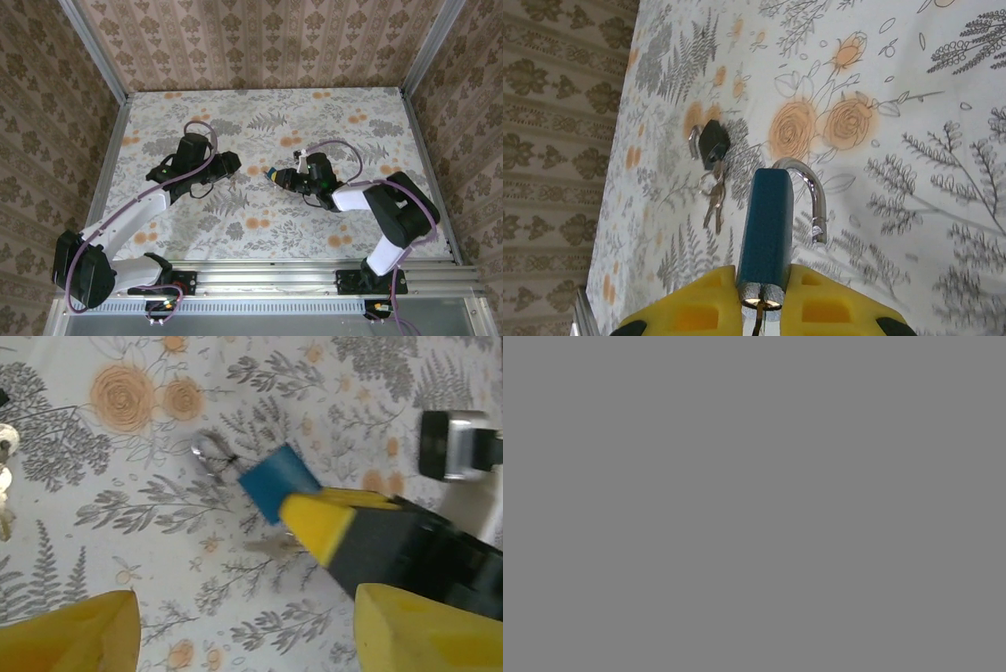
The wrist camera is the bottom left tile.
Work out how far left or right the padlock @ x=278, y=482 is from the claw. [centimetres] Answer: Roughly 2.0 centimetres right.
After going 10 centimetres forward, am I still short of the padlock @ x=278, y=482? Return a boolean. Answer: True
